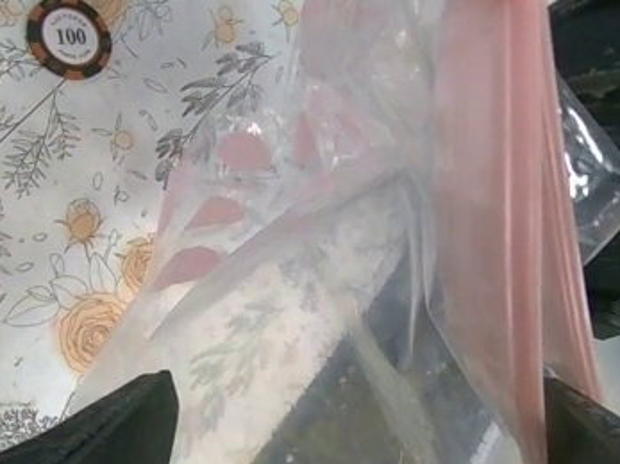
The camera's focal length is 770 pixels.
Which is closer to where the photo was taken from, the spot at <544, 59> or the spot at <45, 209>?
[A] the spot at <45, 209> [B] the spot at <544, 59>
[B] the spot at <544, 59>
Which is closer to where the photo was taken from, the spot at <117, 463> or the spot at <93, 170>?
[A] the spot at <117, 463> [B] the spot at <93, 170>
[A] the spot at <117, 463>
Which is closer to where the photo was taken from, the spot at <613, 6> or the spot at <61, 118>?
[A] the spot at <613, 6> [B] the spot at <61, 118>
[A] the spot at <613, 6>
